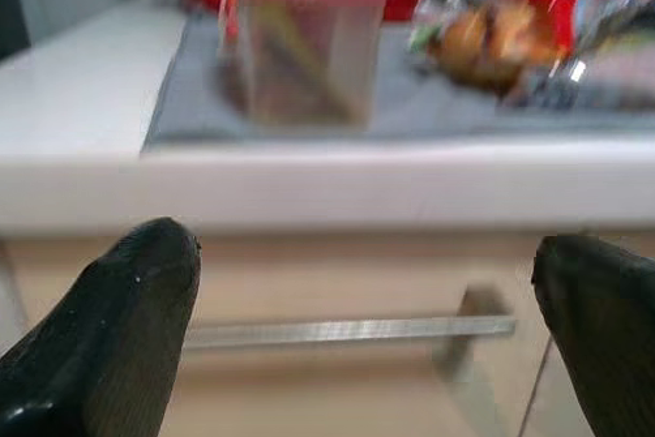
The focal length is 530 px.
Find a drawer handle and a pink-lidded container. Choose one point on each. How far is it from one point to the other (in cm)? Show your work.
Drawer handle: at (393, 330), depth ≈ 28.3 cm
Pink-lidded container: at (308, 12), depth ≈ 21.6 cm
Difference in the image plane ≈ 15.2 cm
Depth difference = 28.3 - 21.6 = 6.7 cm
Total distance = √(difference in the image plane² + depth difference²) = √(15.2² + 6.7²) = 16.6 cm
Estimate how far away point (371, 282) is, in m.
0.279
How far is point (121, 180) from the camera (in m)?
0.226
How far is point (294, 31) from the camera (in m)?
0.220
